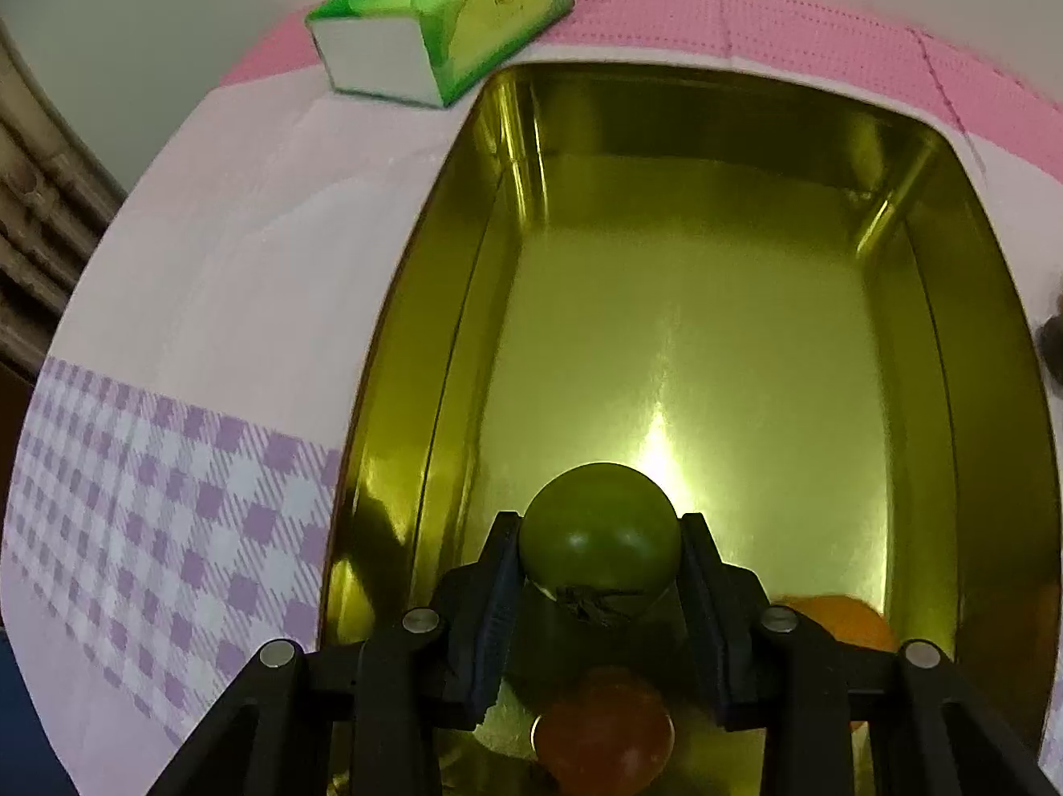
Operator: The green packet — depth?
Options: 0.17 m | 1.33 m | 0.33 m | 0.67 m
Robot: 0.17 m
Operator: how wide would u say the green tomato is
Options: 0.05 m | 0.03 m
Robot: 0.03 m
